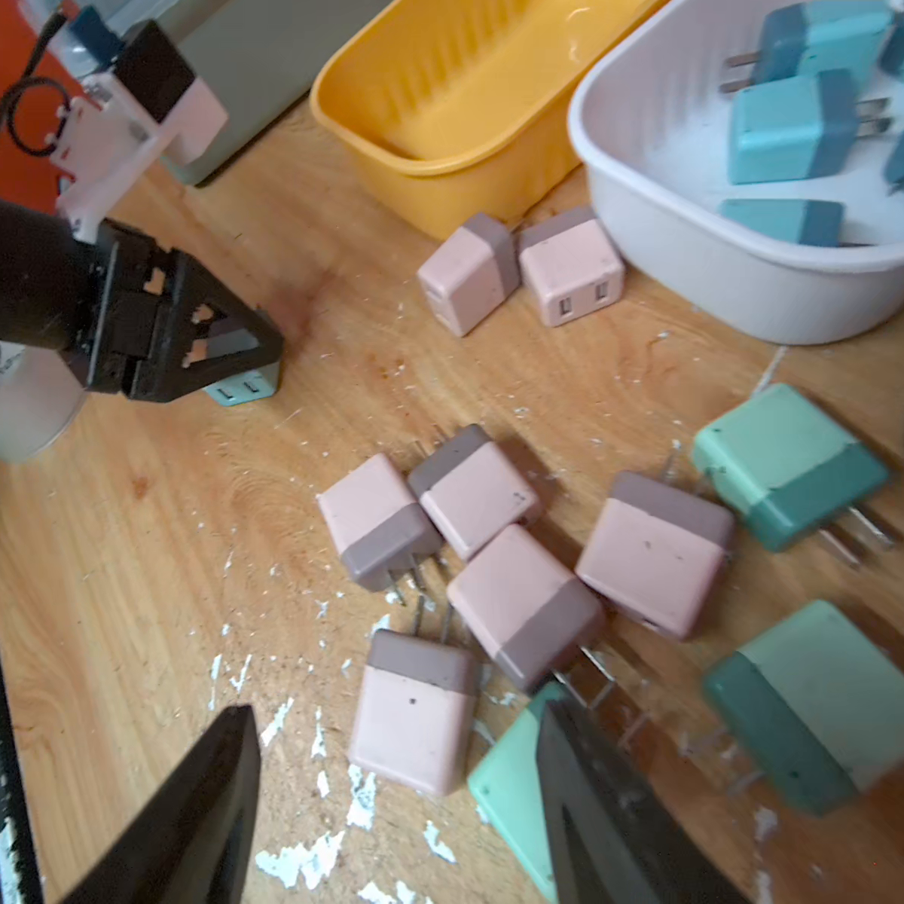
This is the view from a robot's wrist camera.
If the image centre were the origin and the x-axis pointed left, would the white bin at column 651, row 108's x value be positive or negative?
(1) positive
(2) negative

2

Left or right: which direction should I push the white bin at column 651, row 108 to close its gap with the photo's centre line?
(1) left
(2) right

1

